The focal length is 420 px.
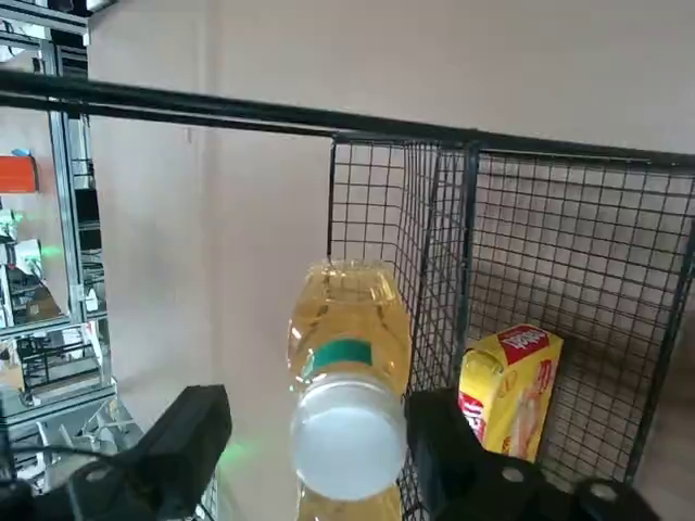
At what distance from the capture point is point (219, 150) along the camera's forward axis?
0.710 meters

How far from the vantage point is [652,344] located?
11.76 inches

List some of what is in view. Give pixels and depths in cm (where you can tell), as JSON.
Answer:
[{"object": "wire shelf", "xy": [512, 250]}, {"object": "yellow packet", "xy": [512, 388], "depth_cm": 29.9}, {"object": "bottle", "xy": [345, 379]}]

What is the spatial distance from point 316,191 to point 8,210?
3.255m

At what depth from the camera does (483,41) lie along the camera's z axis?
1.174 ft

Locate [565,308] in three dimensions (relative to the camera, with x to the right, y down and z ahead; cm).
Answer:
(17.4, 3.6, 33.9)

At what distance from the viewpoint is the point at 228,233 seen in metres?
0.724

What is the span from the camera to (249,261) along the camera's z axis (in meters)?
0.688

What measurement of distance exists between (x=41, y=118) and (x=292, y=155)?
182.2cm

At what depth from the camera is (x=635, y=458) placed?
0.993 ft

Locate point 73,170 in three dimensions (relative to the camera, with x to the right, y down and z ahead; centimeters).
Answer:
(-118.9, -40.3, 178.4)

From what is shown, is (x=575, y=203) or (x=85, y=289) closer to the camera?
(x=575, y=203)

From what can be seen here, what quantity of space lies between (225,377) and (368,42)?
25.16 inches

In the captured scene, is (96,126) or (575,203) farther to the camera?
(96,126)

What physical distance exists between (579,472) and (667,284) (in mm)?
172

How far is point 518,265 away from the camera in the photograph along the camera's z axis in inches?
14.28

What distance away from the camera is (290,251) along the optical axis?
0.601m

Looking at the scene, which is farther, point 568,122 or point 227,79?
point 227,79
